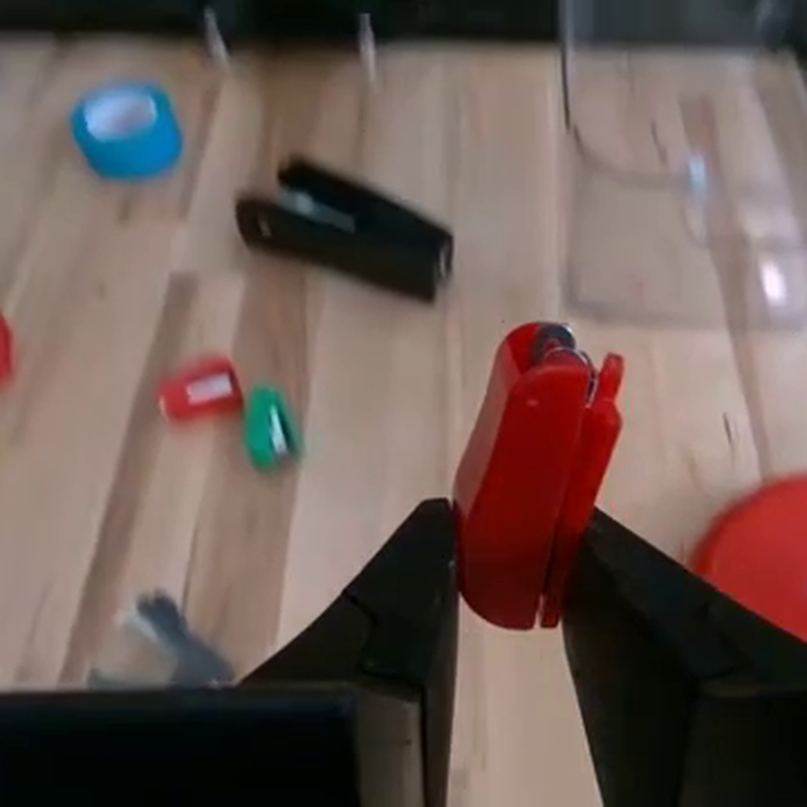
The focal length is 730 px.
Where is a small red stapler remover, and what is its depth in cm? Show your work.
Position in the image: (532, 467)
Endpoints: (464, 454), (597, 497)
Apparent size = sqrt((597 - 464)^2 + (497 - 454)^2) = 140 px
Real size ≈ 1.9 cm
Distance = focal length * real size / apparent size = 730 * 1.9 / 140 = 9.9 cm
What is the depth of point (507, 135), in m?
0.48
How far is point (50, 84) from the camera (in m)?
0.50
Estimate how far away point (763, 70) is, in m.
0.52
